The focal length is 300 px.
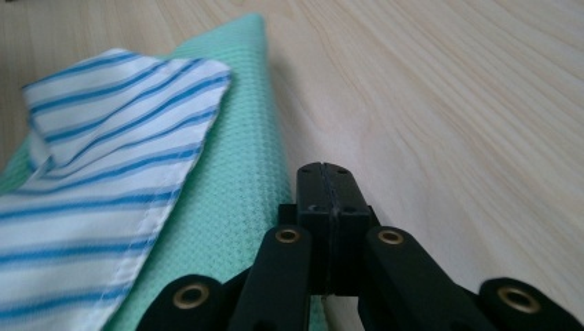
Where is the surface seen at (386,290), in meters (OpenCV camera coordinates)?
(0.018, 0.024, 0.058)

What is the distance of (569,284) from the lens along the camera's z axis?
10.3 centimetres

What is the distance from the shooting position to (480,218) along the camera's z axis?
0.381 ft

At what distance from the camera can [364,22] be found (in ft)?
0.58

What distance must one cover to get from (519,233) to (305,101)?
0.11 meters

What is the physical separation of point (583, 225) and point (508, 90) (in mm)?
68

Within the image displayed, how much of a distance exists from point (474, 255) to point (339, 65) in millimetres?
109

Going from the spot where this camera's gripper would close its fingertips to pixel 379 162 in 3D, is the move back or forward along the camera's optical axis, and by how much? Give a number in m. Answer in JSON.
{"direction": "forward", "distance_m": 0.019}

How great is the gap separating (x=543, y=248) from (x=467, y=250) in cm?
2.7

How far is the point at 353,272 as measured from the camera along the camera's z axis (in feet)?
0.24

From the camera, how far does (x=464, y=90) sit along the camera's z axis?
0.15m

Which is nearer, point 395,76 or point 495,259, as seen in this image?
point 495,259

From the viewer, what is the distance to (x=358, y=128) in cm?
14.0

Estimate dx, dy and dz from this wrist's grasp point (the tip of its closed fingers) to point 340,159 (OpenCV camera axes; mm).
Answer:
(13, -9, 21)

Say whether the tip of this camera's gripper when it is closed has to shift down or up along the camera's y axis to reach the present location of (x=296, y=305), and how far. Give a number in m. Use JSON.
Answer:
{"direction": "down", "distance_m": 0.017}

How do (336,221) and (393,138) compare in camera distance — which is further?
(393,138)

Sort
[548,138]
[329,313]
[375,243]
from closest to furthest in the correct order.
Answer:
1. [375,243]
2. [329,313]
3. [548,138]

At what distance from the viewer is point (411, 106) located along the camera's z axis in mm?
144

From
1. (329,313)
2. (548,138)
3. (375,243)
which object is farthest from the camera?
(548,138)

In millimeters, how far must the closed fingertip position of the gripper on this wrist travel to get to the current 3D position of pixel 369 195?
27

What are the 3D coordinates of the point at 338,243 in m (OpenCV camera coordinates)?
(0.011, 0.019, 0.074)

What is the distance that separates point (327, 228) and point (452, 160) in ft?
0.28

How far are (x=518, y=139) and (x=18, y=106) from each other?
10.06 inches

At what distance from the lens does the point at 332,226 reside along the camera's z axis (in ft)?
0.24

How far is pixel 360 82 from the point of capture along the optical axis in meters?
0.15

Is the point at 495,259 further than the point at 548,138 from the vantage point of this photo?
No

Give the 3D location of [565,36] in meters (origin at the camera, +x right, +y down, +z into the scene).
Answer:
(0.146, -0.069, 0.159)
